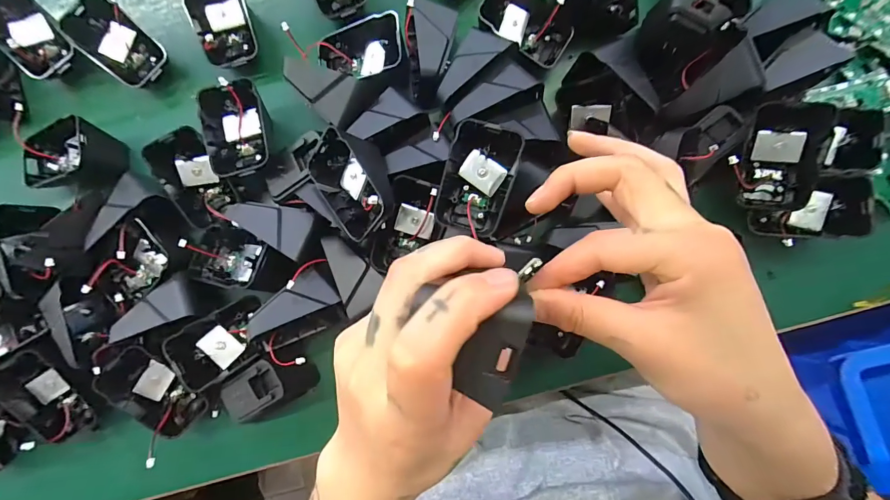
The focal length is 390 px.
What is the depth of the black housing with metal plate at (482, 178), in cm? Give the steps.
Endpoints: (495, 124), (461, 227)
Actual size ≈ 7.1 cm
Size in the image = √((495 − 461)² + (227 − 124)²) = 108 px
Depth = focal length × actual size ÷ size in the image = 390 × 7.1 ÷ 108 = 25.6 cm
